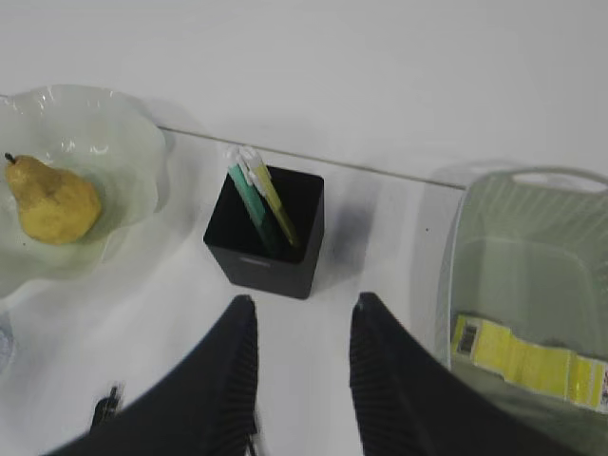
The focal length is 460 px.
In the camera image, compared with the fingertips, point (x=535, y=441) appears lower.
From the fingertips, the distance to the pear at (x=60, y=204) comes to 13.9 in.
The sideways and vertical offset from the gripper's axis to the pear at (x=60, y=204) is 8.0 in left and 3.6 in down.
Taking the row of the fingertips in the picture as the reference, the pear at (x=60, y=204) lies above it.
